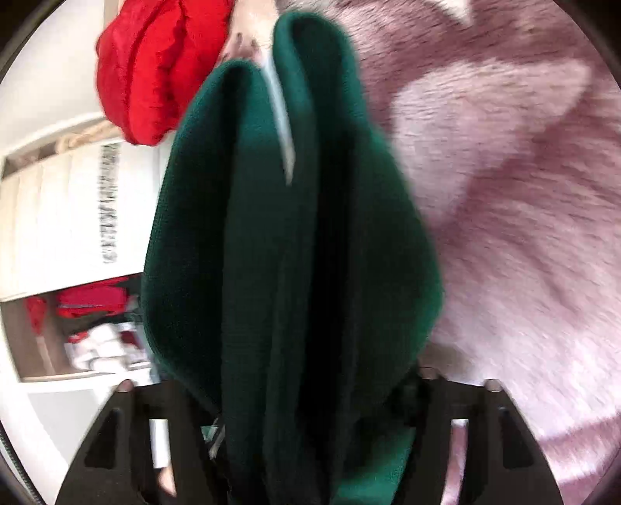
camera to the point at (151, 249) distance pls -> ~6.2 cm
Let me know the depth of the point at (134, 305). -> ~131.3 cm
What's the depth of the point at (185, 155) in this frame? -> ~6.1 cm
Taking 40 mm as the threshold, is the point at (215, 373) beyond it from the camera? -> yes
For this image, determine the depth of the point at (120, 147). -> ~103.9 cm
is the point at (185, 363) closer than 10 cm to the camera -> yes
